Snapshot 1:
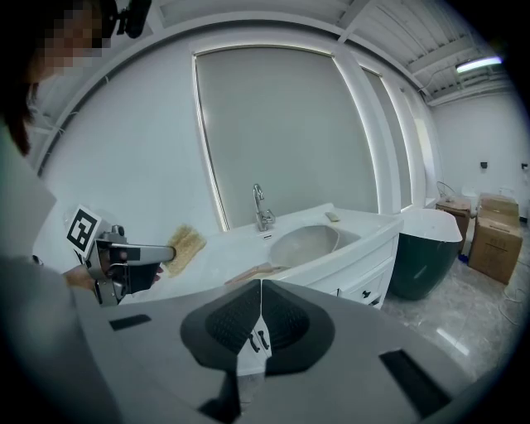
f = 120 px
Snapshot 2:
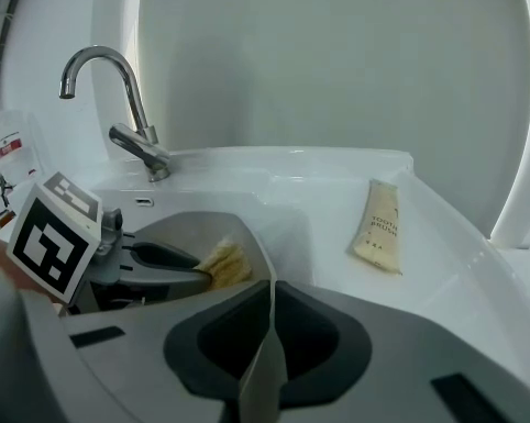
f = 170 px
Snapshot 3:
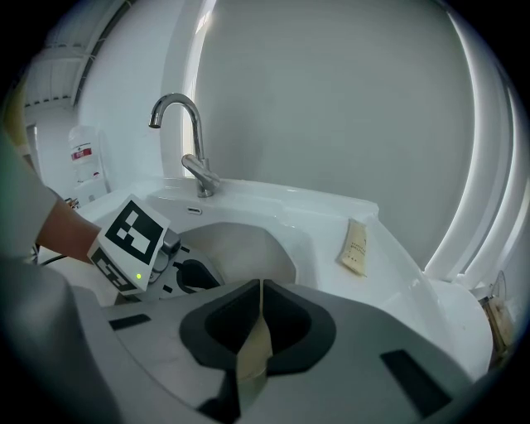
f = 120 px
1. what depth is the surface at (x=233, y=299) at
The surface at (x=233, y=299) sits 7.0 cm from the camera.
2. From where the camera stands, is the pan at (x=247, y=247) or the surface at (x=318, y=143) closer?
For the pan at (x=247, y=247) versus the surface at (x=318, y=143), closer to the camera is the pan at (x=247, y=247).
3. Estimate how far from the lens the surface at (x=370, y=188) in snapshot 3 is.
The distance from the camera to the surface at (x=370, y=188) in snapshot 3 is 39.5 cm.
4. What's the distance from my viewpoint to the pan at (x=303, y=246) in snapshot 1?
The pan at (x=303, y=246) in snapshot 1 appears at a camera distance of 61.1 cm.
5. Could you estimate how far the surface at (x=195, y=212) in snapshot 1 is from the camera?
Relative to the camera, the surface at (x=195, y=212) in snapshot 1 sits at a depth of 64.8 cm.
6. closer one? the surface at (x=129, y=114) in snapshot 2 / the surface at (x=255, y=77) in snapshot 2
Of the surface at (x=129, y=114) in snapshot 2 and the surface at (x=255, y=77) in snapshot 2, the shallower in depth is the surface at (x=255, y=77) in snapshot 2.
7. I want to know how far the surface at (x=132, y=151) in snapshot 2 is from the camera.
The range from the camera to the surface at (x=132, y=151) in snapshot 2 is 21.5 cm.
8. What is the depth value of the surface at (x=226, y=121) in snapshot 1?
The surface at (x=226, y=121) in snapshot 1 lies at roughly 74.8 cm from the camera.
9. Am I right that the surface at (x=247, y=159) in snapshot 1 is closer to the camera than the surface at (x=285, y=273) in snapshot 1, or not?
no
